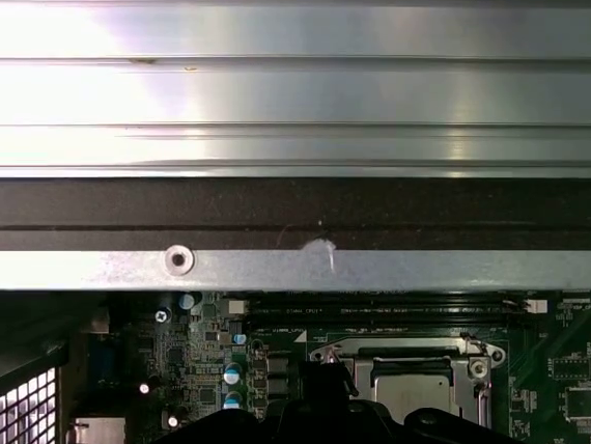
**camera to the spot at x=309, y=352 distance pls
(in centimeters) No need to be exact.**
21 cm

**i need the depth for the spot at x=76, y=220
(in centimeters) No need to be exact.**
7 cm

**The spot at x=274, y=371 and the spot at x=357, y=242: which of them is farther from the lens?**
the spot at x=274, y=371

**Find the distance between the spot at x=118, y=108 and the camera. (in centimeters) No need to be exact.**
23 cm

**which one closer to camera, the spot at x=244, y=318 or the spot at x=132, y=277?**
the spot at x=132, y=277

